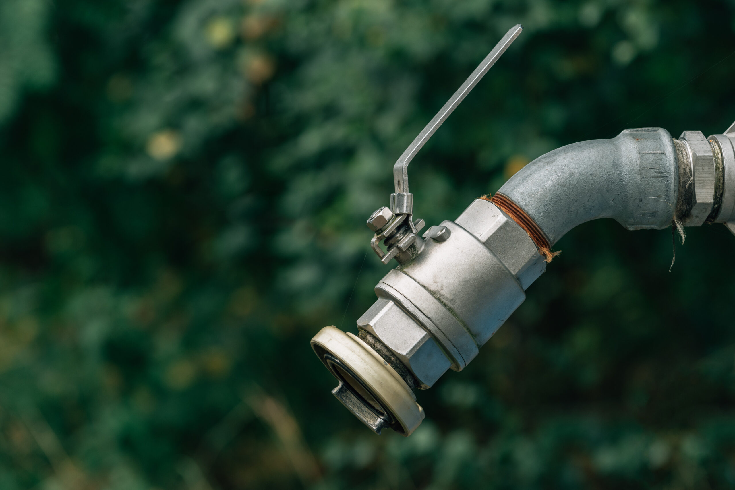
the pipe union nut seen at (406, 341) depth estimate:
548 millimetres
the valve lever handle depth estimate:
557 millimetres
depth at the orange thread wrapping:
579 millimetres
